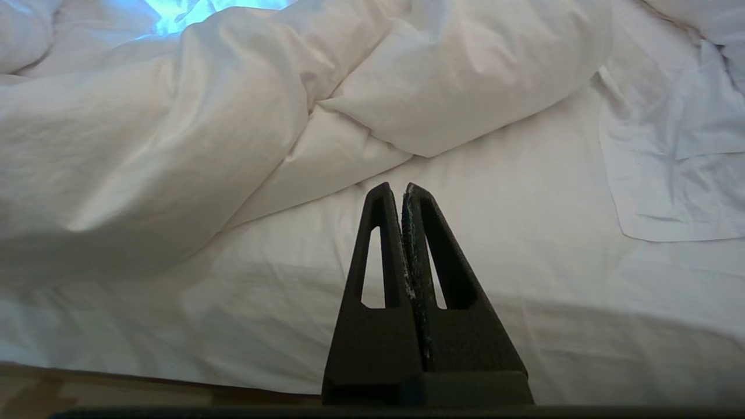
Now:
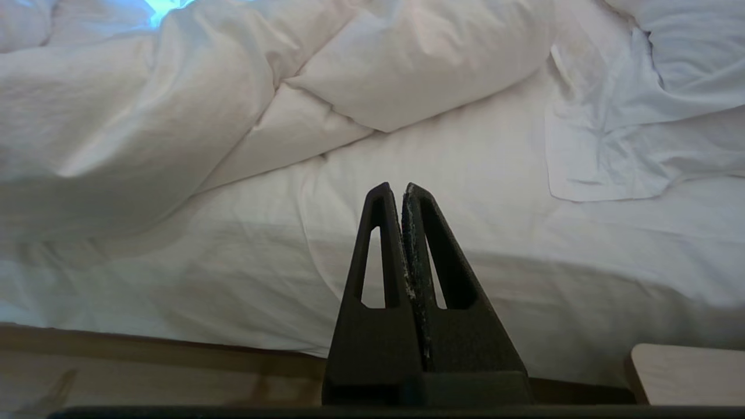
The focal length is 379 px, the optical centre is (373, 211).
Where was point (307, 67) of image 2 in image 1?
[343, 87]
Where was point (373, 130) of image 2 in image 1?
[413, 155]
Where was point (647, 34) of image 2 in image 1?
[719, 47]
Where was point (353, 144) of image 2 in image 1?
[392, 171]
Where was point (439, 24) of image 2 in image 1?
[491, 39]
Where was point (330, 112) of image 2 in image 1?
[369, 137]
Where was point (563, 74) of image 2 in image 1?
[614, 89]
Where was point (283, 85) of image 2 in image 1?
[317, 107]
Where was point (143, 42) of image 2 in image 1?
[162, 64]
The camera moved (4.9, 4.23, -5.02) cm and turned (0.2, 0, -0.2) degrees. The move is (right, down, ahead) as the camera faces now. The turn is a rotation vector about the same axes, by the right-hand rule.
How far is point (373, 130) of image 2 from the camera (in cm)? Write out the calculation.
Match in image 1: (413, 155)
Lens distortion: small
With the camera's turn undone = (413, 155) rotated by (-0.2, 0, 0.2) degrees = (413, 156)
Parallax in x = 413 - 373 = 40 px
Pixels from centre = 413 - 373 = 40 px
Depth = (focal length * move right - pixels from centre * move ahead) / parallax = (379 * 4.9 - 40 * (-5.02)) / 40 = (1857.1 - (-200.8)) / 40 = 2057.9 / 40 = 51.4 cm
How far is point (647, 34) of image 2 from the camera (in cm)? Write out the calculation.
Match in image 1: (719, 47)
Lens distortion: small
With the camera's turn undone = (719, 47) rotated by (-0.2, 0, 0.2) degrees = (719, 50)
Parallax in x = 719 - 647 = 72 px
Pixels from centre = 719 - 373 = 346 px
Depth = (focal length * move right - pixels from centre * move ahead) / parallax = (379 * 4.9 - 346 * (-5.02)) / 72 = (1857.1 - (-1736.92)) / 72 = 3594.02 / 72 = 49.9 cm
